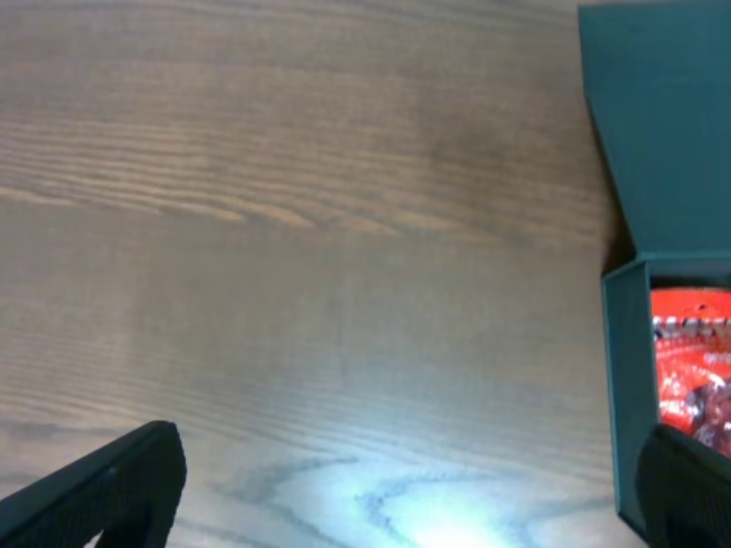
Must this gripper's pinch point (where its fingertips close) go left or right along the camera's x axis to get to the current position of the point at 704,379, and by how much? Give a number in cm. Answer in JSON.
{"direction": "right", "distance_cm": 22.0}

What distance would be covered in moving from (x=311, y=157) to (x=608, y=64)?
0.875 ft

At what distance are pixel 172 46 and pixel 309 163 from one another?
0.588 feet

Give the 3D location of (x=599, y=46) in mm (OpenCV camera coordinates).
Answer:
(201, -196, 408)

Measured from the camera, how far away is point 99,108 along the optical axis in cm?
47.4

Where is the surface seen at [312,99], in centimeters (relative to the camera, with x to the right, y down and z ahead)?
(-4.6, -15.4, 44.3)

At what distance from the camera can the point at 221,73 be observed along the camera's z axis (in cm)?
46.0

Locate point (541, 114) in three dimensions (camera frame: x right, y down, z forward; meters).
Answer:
(0.149, -0.135, 0.408)

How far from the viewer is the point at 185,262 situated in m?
0.438

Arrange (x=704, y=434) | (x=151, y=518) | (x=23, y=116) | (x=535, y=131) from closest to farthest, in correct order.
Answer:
(x=151, y=518) → (x=704, y=434) → (x=535, y=131) → (x=23, y=116)

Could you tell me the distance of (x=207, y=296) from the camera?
430 millimetres

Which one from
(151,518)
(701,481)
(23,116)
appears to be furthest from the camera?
(23,116)

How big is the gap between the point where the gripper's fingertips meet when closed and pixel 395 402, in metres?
0.305

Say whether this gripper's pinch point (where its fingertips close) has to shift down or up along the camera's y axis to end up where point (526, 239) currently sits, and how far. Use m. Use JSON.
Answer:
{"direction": "up", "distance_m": 0.062}

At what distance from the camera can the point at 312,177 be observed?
43.1 cm

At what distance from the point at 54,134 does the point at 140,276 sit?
165 millimetres

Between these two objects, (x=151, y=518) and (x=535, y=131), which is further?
(x=535, y=131)

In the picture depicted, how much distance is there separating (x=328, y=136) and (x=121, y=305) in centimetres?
23.0

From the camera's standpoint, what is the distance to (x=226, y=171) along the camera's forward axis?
1.459 feet

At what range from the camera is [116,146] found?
465mm

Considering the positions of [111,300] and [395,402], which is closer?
[395,402]

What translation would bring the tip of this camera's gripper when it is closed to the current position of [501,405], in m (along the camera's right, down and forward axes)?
(0.100, 0.069, 0.284)

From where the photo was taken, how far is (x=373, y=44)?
17.39 inches

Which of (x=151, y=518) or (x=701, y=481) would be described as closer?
(x=701, y=481)

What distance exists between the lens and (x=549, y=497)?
36.3 cm

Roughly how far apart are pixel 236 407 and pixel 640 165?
36.3cm

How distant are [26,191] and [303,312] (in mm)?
285
